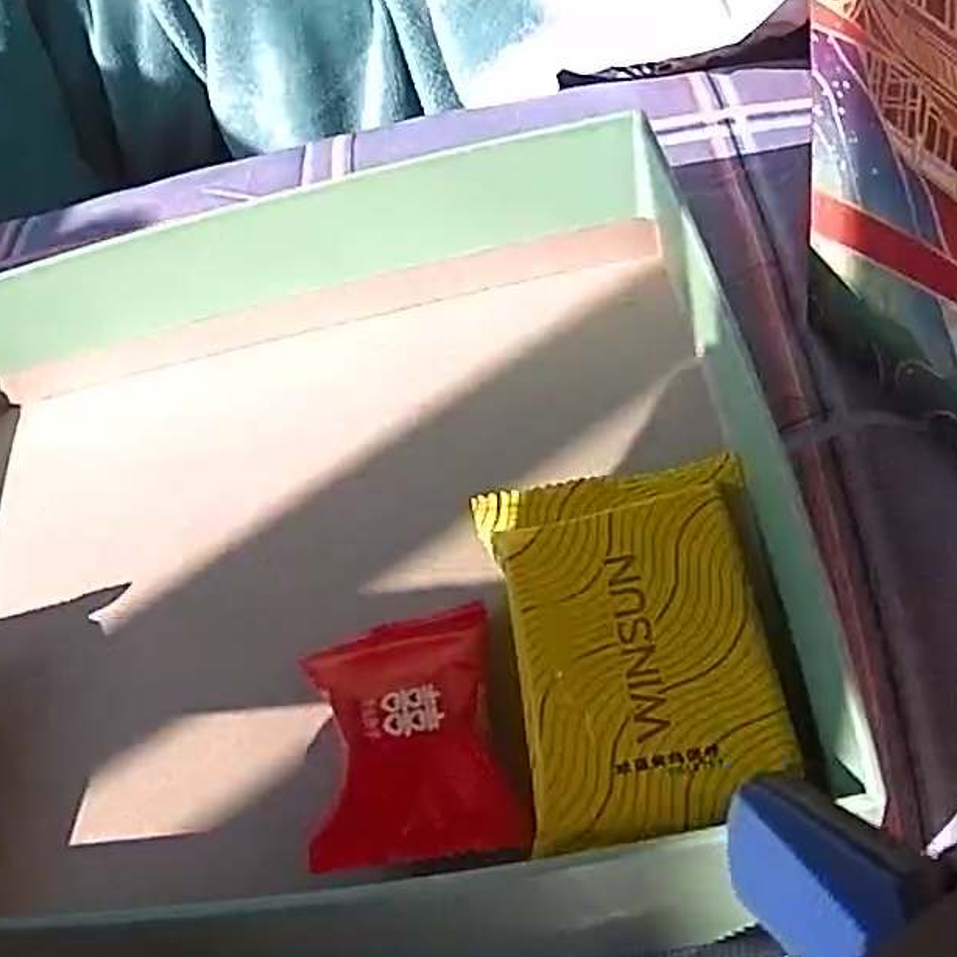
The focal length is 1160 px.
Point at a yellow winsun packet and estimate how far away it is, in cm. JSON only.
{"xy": [639, 642], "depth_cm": 25.9}
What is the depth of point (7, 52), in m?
0.580
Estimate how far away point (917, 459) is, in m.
0.289
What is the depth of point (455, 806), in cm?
24.8
